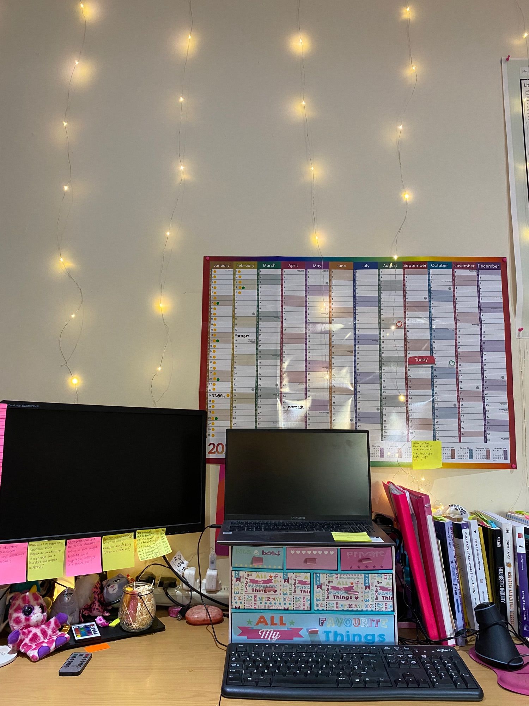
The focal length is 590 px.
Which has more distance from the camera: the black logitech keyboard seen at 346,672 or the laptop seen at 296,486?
laptop
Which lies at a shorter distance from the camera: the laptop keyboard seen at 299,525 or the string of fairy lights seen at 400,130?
laptop keyboard
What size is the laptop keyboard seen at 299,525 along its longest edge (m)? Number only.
0.32
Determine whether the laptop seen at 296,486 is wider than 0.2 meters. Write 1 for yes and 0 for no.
1
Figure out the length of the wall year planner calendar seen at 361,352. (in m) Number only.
0.83
